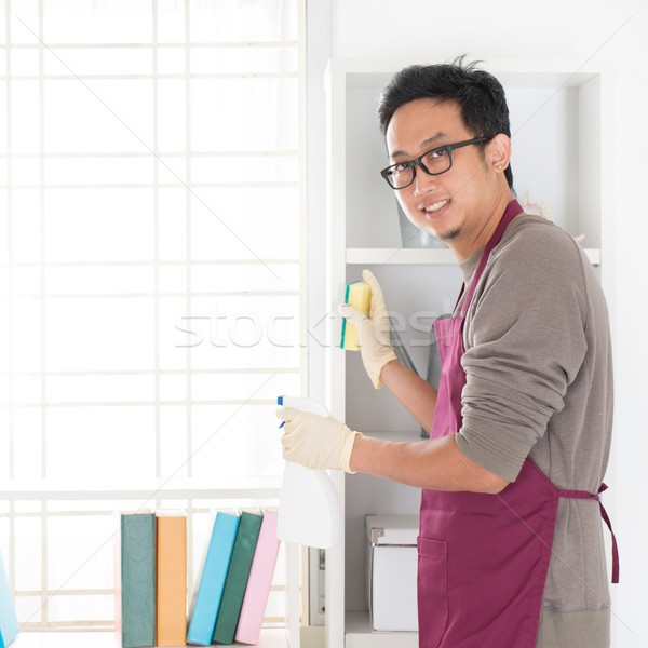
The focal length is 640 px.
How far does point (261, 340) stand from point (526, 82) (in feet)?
2.96

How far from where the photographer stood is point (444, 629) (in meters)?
1.05

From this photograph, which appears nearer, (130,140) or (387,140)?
(387,140)

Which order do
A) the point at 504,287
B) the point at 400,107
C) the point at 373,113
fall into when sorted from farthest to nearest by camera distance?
1. the point at 373,113
2. the point at 400,107
3. the point at 504,287

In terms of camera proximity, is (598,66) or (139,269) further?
(139,269)

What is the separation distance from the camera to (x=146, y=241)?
171cm

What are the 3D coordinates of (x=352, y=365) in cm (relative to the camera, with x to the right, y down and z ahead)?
(7, 11, 163)

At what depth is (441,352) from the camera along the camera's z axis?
3.92ft

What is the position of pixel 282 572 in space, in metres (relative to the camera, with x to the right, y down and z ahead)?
(-0.11, 0.68, 1.75)

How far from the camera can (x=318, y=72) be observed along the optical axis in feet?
5.46

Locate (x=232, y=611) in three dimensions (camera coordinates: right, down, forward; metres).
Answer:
(-0.20, 0.63, 1.40)

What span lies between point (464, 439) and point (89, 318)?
114 cm

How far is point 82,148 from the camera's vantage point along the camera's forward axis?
1.70 metres

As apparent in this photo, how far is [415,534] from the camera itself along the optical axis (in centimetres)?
143

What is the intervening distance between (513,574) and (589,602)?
115 mm

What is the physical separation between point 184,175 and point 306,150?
33 cm

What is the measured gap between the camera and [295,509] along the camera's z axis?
1.23 m

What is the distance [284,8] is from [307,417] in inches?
44.4

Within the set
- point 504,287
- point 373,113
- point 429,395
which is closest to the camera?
point 504,287

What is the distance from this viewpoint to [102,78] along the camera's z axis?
1.69 m

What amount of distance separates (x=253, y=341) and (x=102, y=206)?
53cm

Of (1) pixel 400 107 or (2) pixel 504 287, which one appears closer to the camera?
(2) pixel 504 287

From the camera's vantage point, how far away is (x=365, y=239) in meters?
1.64
